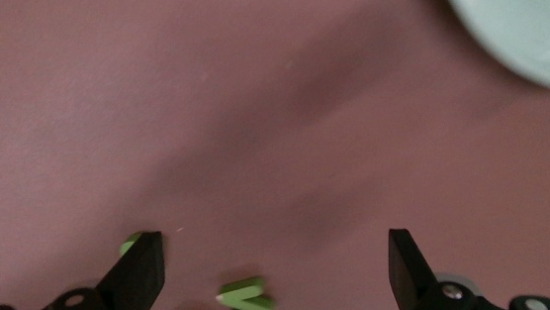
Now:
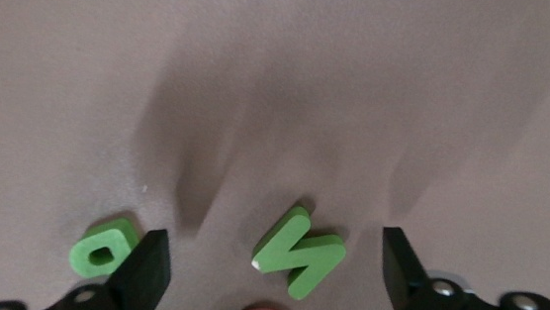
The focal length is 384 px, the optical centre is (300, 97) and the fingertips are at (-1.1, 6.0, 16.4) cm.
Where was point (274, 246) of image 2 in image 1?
[235, 293]
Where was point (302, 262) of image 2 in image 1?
[245, 309]
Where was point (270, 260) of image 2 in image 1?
[229, 300]
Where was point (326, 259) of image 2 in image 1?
out of view
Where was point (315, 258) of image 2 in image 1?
out of view
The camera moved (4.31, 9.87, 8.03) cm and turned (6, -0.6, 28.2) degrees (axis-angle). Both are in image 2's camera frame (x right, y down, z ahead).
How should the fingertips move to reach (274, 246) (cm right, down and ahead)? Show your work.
Match in image 1: (235, 293)
Lens distortion: small
Corrected for the turn = (235, 293) rotated by (-6, 0.6, -28.2) degrees = (352, 352)
Disparity in y = 352 − 246 = 106 px
Pixels from centre = 352 − 97 = 255 px
Depth = (focal length × move down − pixels from centre × move ahead) ÷ disparity = (384 × 9.87 − 255 × 8.03) ÷ 106 = (3790.08 − 2047.65) ÷ 106 = 1742.43 ÷ 106 = 16.4 cm
Right of the camera = (x − centre x) × depth ÷ focal length = (274 − 300) × 16.4 ÷ 384 = -1.1 cm
Down from the camera = (y − centre y) × depth ÷ focal length = (246 − 97) × 16.4 ÷ 384 = 6.4 cm
From the fingertips = (right, down, depth) − fingertips = (-1.1, 6.4, 16.4) − (-1.1, 6.0, 16.4) = (0.0, 0.4, 0.0) cm
Would the fingertips close on that exact spot? yes
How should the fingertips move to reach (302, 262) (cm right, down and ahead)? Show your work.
Match in image 1: (245, 309)
Lens distortion: small
Corrected for the turn = (245, 309) rotated by (-6, 0.6, -28.2) degrees = (369, 363)
Disparity in y = 363 − 262 = 101 px
Pixels from centre = 363 − 97 = 266 px
Depth = (focal length × move down − pixels from centre × move ahead) ÷ disparity = (384 × 9.87 − 266 × 8.03) ÷ 101 = (3790.08 − 2135.98) ÷ 101 = 1654.1 ÷ 101 = 16.4 cm
Right of the camera = (x − centre x) × depth ÷ focal length = (302 − 300) × 16.4 ÷ 384 = 0.1 cm
Down from the camera = (y − centre y) × depth ÷ focal length = (262 − 97) × 16.4 ÷ 384 = 7.0 cm
From the fingertips = (right, down, depth) − fingertips = (0.1, 7.0, 16.4) − (-1.1, 6.0, 16.4) = (1.2, 1.0, 0.0) cm
Would the fingertips close on that exact spot? maybe
